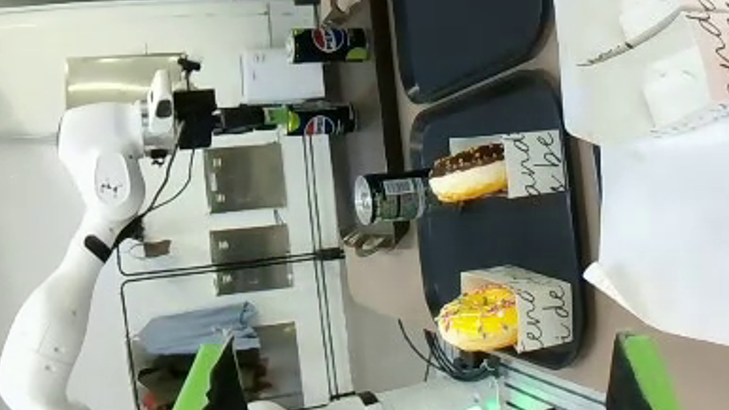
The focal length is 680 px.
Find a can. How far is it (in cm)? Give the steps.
Pixel: (308, 44)
Endpoints: (287, 45), (366, 42)
Size in pixels = sqrt((366 - 287)^2 + (45 - 42)^2) = 79 px
Real size ≈ 11.6 cm
Distance = focal length * real size / size in pixels = 680 * 11.6 / 79 = 99.8 cm
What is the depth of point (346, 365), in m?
4.890
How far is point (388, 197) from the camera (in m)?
0.718
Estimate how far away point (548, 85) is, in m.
0.577
